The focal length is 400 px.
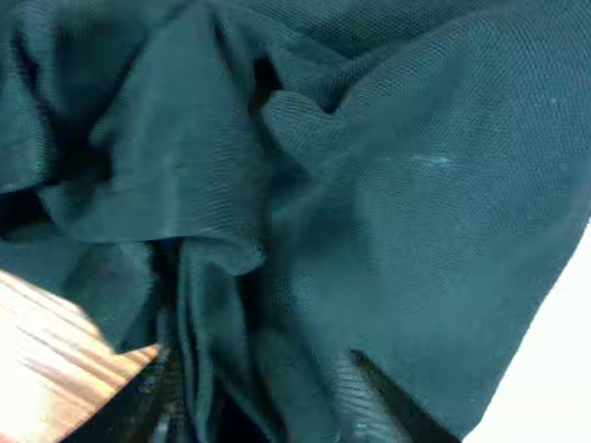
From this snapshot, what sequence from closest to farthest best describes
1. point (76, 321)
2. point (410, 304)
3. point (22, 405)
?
point (410, 304)
point (76, 321)
point (22, 405)

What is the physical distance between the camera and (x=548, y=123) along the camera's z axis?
99 millimetres

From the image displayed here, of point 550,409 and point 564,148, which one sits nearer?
point 564,148

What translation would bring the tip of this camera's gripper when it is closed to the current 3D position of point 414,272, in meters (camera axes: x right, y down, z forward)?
(0.041, -0.020, 0.024)

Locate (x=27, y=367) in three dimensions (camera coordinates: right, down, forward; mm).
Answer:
(-148, 81, 209)

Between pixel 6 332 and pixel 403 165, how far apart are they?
22.0 cm

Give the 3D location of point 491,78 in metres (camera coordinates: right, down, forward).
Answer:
(0.045, -0.033, 0.094)

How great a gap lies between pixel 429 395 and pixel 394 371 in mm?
17

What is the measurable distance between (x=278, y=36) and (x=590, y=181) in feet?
0.293

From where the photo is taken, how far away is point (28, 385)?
0.214 meters

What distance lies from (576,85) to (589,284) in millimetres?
87

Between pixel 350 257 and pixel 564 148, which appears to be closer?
pixel 564 148

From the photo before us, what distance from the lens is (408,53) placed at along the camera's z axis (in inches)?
3.70

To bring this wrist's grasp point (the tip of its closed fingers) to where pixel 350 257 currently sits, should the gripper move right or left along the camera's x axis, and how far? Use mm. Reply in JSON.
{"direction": "right", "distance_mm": 24}

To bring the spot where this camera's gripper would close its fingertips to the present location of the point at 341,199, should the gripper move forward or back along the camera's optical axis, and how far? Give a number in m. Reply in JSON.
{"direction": "forward", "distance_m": 0.025}

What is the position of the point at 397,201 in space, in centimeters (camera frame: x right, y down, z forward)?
(2.8, -0.6, 11.4)

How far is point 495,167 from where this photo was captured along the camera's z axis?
0.338 feet

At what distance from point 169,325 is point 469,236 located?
93 mm

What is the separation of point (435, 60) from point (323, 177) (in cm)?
4.1

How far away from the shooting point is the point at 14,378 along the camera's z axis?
21.4cm

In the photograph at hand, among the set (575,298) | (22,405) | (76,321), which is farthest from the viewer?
(22,405)

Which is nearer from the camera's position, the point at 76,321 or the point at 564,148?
the point at 564,148

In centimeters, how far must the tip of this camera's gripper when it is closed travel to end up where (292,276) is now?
4.5

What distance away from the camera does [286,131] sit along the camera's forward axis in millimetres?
108

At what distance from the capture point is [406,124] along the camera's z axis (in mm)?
103

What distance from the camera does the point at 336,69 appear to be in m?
0.106

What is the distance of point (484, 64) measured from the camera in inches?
3.63
